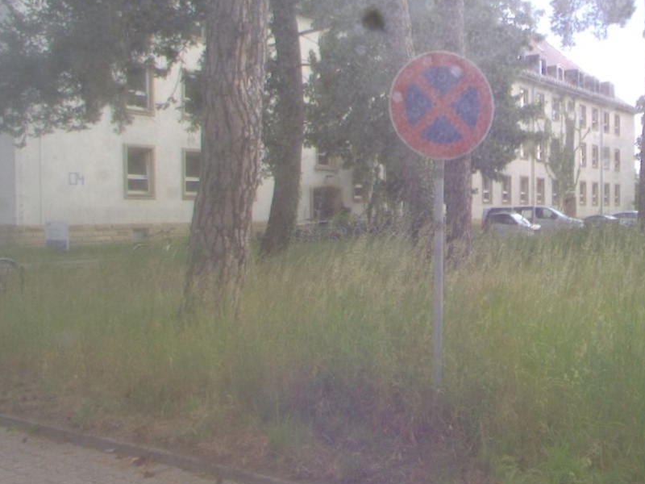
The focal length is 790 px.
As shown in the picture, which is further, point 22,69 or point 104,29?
point 22,69

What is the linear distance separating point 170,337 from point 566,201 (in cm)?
6536

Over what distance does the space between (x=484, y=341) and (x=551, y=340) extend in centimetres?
47

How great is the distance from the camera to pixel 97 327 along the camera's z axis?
7.08 m

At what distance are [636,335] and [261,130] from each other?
13.7 ft

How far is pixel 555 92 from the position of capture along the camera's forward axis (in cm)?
6602

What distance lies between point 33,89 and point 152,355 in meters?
12.4

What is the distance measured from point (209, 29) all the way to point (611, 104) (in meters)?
74.2

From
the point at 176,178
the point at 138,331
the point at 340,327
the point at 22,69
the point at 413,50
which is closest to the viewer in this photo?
the point at 340,327

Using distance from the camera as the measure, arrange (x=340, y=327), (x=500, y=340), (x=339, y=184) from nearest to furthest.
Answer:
(x=500, y=340)
(x=340, y=327)
(x=339, y=184)

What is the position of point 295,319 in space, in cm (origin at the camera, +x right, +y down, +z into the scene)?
(-17, 53, 576)

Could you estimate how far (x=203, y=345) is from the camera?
5765 millimetres

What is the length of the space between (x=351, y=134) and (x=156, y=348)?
85.9 feet

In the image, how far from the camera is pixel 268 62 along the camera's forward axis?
7683mm

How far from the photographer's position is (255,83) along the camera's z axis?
7.48 metres

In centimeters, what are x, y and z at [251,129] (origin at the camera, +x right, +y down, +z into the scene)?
(-61, -98, 731)

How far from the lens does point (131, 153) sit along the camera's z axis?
35845mm

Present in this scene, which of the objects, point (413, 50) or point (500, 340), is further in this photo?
point (413, 50)

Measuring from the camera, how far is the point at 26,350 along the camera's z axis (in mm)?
7014

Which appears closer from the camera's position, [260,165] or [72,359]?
[72,359]

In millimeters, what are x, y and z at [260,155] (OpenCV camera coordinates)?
(-531, -765, 7447)

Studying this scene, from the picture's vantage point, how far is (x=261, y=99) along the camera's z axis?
749 centimetres

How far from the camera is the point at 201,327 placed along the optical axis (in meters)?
6.22
